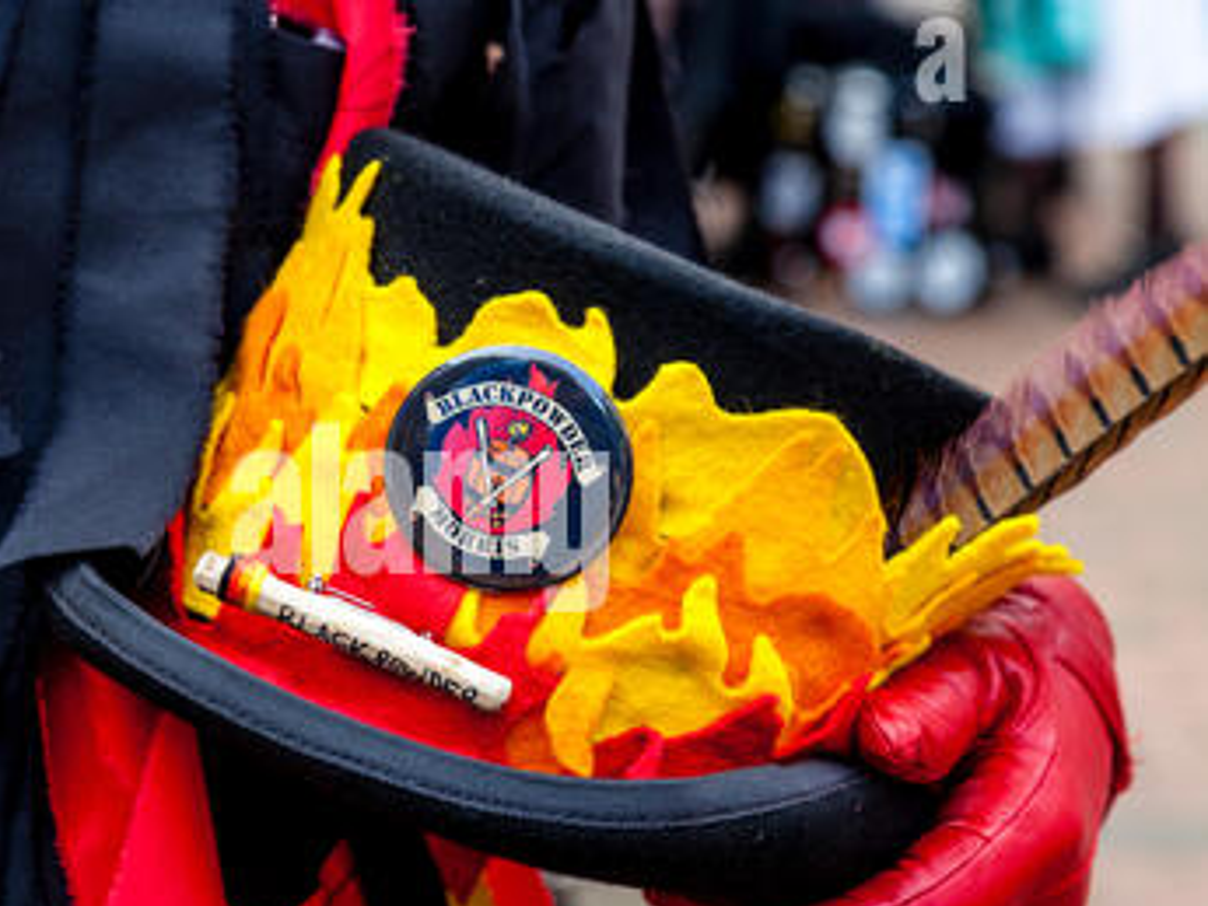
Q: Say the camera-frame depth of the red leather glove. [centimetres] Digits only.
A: 67.6
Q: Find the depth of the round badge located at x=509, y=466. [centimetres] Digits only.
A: 66.7
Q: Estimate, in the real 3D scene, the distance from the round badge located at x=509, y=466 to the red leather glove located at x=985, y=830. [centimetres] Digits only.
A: 14.3
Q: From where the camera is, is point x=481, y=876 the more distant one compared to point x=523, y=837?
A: Yes.
